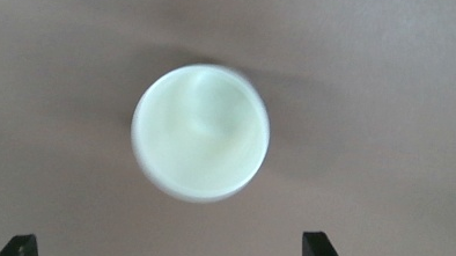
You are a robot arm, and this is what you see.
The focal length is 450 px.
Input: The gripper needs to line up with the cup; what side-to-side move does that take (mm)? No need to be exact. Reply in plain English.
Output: Around 12mm to the right.
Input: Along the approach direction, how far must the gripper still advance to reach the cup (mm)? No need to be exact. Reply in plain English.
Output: Close to 169mm.
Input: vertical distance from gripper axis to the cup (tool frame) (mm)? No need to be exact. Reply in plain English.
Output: Around 1mm up, I think.
